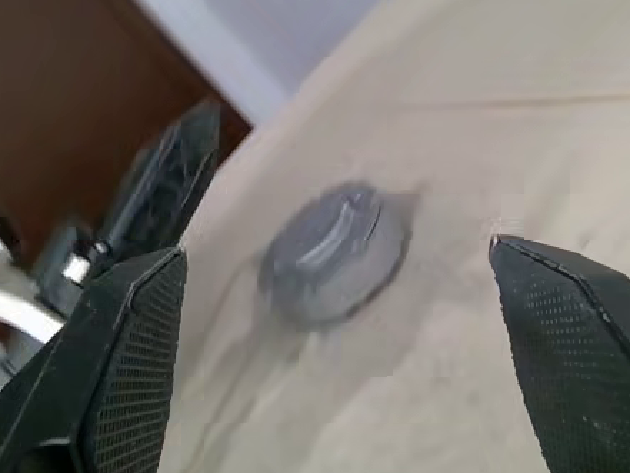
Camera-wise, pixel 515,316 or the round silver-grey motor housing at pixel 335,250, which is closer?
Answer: pixel 515,316
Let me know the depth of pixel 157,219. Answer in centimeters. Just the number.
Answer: 22.4
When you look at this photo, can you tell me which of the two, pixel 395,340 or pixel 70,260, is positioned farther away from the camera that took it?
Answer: pixel 395,340
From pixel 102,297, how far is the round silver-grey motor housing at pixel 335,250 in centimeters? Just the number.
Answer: 24.8
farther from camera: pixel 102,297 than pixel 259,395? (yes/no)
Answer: no
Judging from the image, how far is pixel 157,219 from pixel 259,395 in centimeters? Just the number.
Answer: 14.6
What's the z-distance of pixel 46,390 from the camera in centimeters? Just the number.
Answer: 6.3
